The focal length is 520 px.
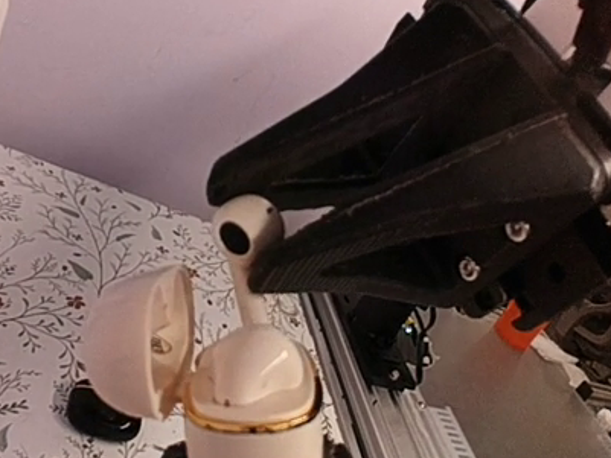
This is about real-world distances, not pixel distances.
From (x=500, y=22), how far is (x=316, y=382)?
0.10m

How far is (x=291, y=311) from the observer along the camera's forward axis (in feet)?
1.98

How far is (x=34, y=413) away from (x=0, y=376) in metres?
0.04

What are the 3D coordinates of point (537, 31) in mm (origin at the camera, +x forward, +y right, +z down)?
(133, 68, -56)

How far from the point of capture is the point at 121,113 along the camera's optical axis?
2.160ft

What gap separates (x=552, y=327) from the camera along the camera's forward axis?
2.59m

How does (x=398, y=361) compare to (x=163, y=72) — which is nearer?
(x=398, y=361)

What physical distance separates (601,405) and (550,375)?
0.11 metres

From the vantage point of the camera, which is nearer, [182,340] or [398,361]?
[182,340]

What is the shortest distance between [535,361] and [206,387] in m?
0.88

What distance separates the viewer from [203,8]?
61.8 centimetres

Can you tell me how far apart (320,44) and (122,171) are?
0.33m

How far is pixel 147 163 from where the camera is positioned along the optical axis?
27.49 inches

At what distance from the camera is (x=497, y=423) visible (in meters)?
0.59

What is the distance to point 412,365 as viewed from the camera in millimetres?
619

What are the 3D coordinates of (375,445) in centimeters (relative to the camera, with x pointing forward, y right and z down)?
(45.8, 6.8, 20.2)

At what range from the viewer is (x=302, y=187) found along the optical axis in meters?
0.11

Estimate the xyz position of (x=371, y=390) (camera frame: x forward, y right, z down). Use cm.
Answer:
(53.3, 7.1, 17.1)

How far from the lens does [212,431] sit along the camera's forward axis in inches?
2.73

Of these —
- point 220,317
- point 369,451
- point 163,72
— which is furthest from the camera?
point 163,72

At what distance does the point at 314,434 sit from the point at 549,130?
8.2cm

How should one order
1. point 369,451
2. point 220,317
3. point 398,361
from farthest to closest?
point 398,361 > point 220,317 > point 369,451

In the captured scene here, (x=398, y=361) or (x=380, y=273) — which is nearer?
(x=380, y=273)
